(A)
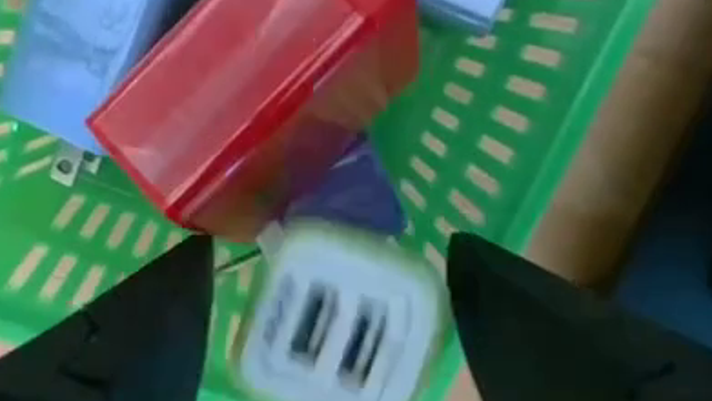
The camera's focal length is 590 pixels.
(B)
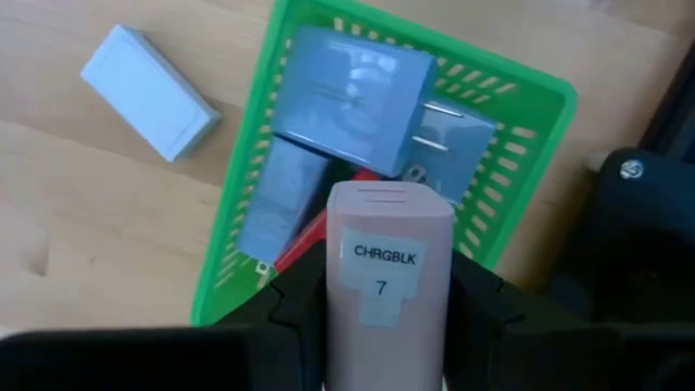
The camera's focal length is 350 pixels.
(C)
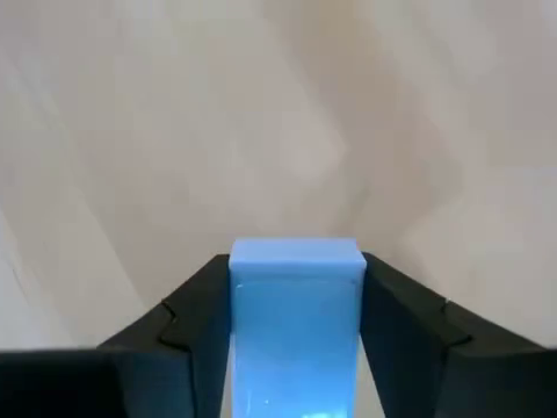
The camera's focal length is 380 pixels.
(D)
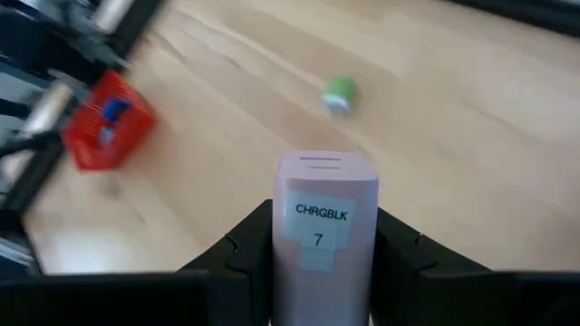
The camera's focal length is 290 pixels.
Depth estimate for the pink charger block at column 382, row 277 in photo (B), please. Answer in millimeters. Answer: 71 millimeters
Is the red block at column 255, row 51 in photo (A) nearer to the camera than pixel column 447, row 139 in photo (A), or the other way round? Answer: the red block at column 255, row 51 in photo (A)
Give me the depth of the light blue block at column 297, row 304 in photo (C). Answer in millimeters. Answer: 91 millimeters
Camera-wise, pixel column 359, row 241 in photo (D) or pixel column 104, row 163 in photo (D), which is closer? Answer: pixel column 359, row 241 in photo (D)
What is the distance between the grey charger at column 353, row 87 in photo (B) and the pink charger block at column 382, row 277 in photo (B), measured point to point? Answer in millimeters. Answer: 84 millimeters
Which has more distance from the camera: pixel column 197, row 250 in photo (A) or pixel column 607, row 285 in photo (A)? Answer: pixel column 607, row 285 in photo (A)
